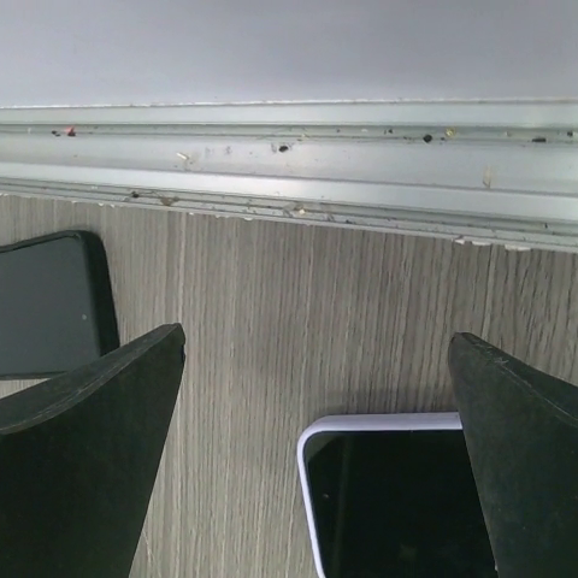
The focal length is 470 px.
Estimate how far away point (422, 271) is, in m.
0.176
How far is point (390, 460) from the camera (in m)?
0.175
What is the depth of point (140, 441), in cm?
11.7
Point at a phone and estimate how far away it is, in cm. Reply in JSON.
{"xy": [25, 310], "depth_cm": 26.1}
